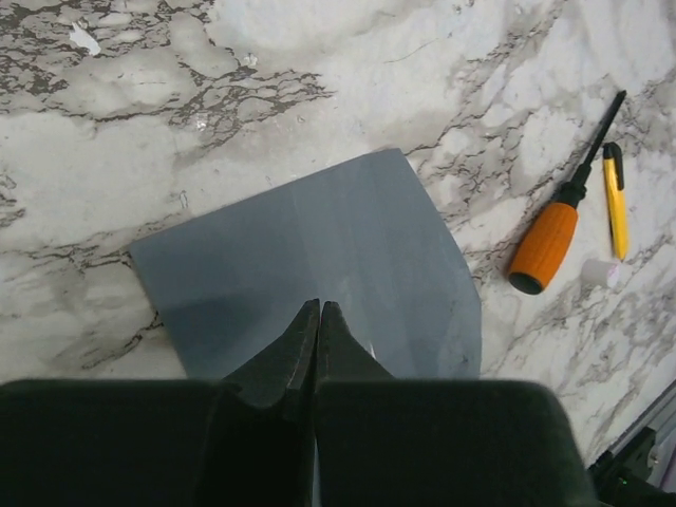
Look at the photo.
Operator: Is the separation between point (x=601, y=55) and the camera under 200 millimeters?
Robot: no
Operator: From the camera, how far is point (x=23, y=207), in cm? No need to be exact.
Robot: 13 centimeters
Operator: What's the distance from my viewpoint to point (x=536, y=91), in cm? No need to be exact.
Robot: 26 centimeters
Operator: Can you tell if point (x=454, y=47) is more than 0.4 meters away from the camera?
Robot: no
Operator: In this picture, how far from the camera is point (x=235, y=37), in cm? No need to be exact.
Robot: 15 centimeters
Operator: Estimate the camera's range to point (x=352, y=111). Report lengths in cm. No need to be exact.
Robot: 19 centimeters
